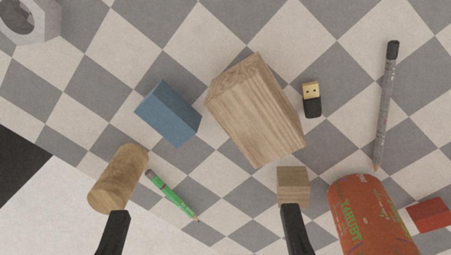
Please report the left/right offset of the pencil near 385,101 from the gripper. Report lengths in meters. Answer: 0.137 meters right to line up with the pencil near 385,101.
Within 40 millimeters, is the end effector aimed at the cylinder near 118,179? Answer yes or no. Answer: No
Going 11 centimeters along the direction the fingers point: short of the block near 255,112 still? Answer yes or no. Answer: No
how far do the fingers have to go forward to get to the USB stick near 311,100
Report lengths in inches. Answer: Approx. 4.0 inches.
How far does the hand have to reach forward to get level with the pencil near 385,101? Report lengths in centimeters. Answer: Roughly 9.8 centimeters.
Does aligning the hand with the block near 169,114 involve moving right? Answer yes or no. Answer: No
